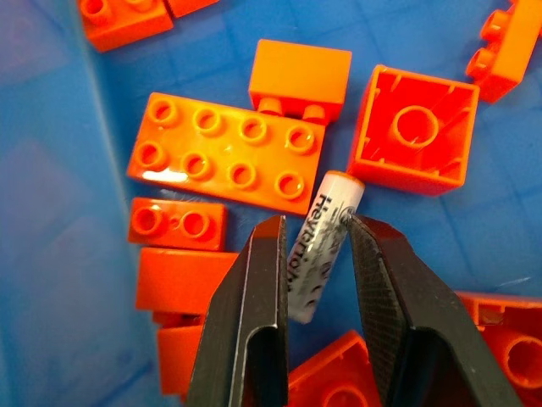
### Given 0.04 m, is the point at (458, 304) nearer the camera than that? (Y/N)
N.

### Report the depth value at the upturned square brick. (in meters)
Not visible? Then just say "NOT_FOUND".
I'd estimate 0.11 m.

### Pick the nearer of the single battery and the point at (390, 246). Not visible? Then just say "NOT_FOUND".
That's the point at (390, 246).

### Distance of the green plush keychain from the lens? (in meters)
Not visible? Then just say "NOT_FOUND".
NOT_FOUND

